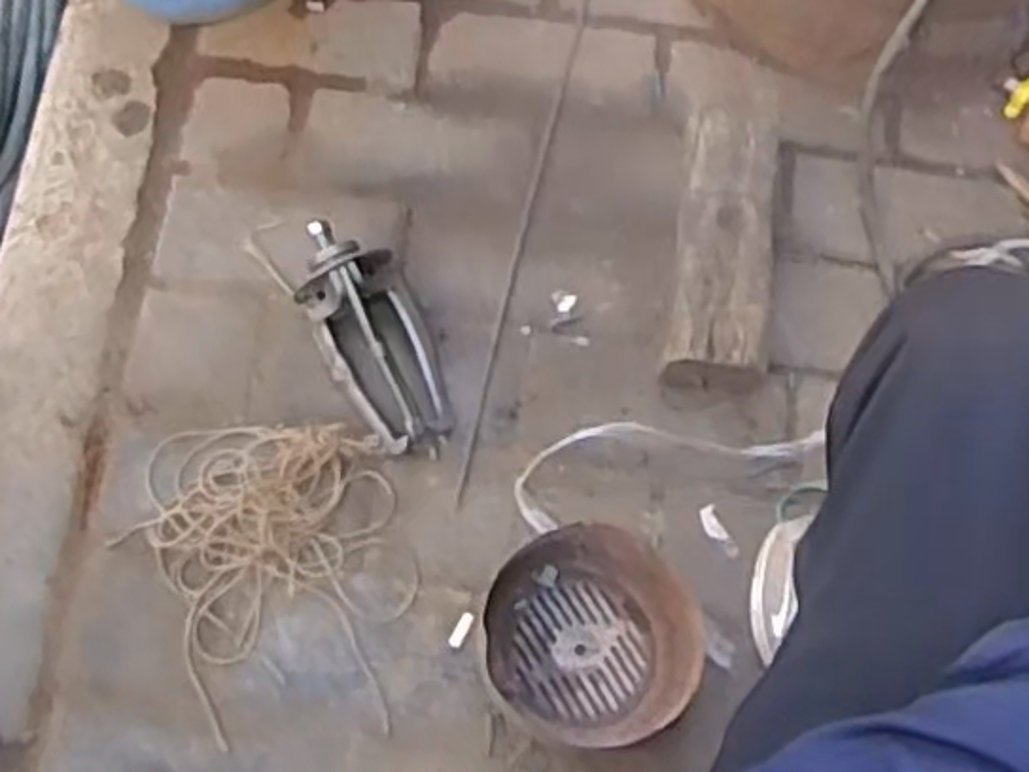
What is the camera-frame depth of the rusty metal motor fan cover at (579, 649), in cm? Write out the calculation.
Edges: (592, 522), (592, 750)
True size across the view ≈ 18.6 cm
Size in the image = 750 − 522 = 228 px
Focal length ≈ 1190 px
Distance from the camera = focal length × true size / size in the image = 1190 × 18.6 / 228 = 97.1 cm
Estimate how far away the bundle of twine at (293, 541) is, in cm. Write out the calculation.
Edges: (224, 428), (224, 751)
True size across the view ≈ 27.2 cm
Size in the image = 751 − 428 = 323 px
Distance from the camera = focal length × true size / size in the image = 1190 × 27.2 / 323 = 100.2 cm
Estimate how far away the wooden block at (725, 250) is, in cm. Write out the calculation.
Edges: (741, 111), (708, 393)
True size across the view ≈ 26.7 cm
Size in the image = √((741 − 708)² + (393 − 111)²) = 284 px
Distance from the camera = focal length × true size / size in the image = 1190 × 26.7 / 284 = 111.9 cm
